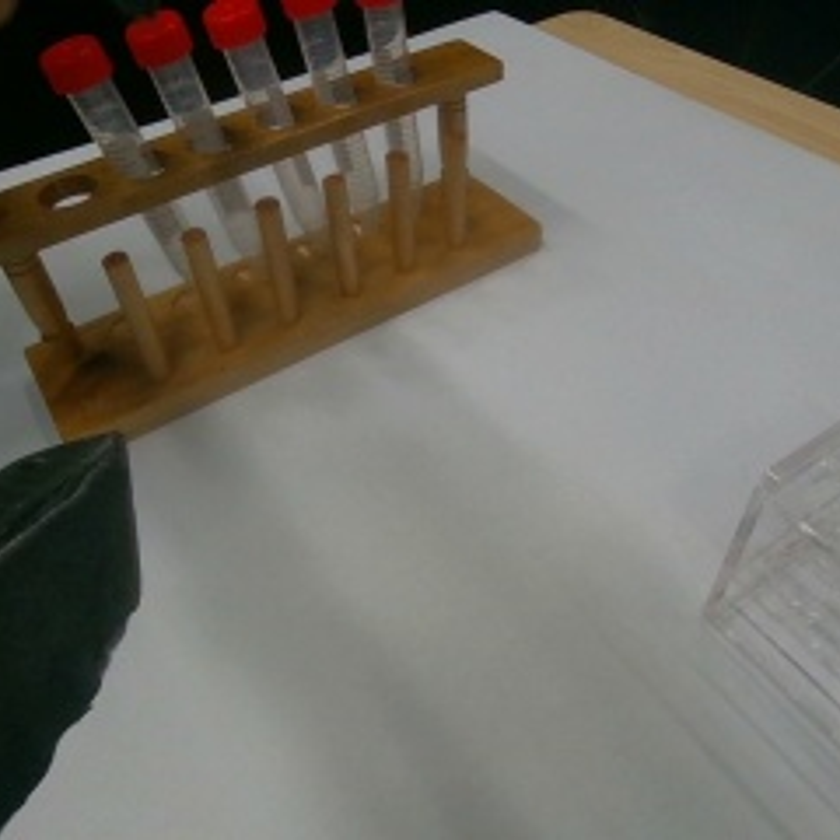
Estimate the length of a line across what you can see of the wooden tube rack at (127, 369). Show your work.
Actual span ≈ 19.6 cm
Opposite edges: (31, 325), (470, 179)
Apparent span = √((470 − 31)² + (325 − 179)²) = 463 px
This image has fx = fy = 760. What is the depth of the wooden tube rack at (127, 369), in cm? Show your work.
Depth = focal length × actual span / apparent span = 760 × 19.6 / 463 = 32.2 cm
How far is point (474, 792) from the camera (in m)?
0.21
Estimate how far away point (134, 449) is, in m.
0.31
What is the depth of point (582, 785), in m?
0.21
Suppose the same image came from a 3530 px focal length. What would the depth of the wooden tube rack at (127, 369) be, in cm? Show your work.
Depth = focal length × actual span / apparent span = 3530 × 19.6 / 463 = 149.4 cm
